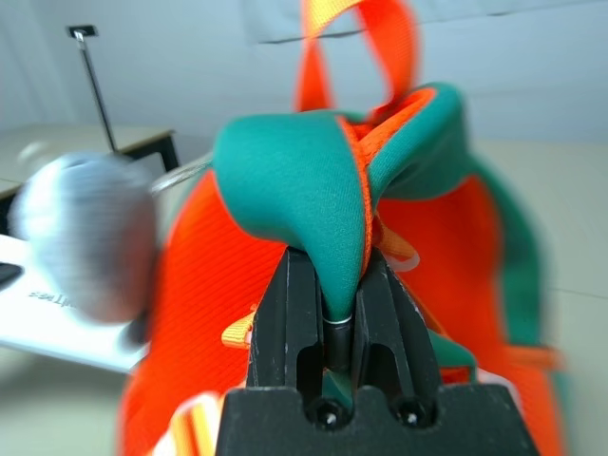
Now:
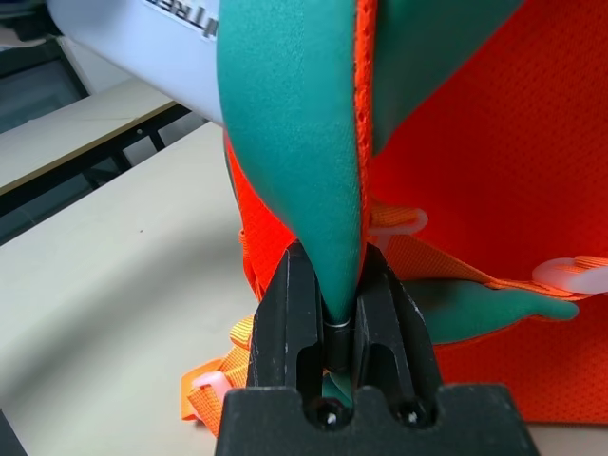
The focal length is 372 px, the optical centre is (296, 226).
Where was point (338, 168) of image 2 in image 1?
moved
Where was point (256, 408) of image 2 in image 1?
on the gripper
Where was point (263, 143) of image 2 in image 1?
moved
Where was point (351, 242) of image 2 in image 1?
moved
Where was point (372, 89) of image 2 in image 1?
moved
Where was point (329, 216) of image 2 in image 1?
moved
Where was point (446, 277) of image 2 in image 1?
moved
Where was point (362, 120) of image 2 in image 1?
moved
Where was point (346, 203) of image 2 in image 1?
moved
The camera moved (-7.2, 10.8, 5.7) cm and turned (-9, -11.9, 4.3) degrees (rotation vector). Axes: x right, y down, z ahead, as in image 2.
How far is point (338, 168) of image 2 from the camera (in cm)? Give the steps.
Same point in image 1: it moved, so can't triangulate
Depth ≈ 8.2 cm
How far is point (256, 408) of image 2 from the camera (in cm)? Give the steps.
Same point in image 1: it moves with the camera, so can't triangulate
Depth ≈ 6.0 cm
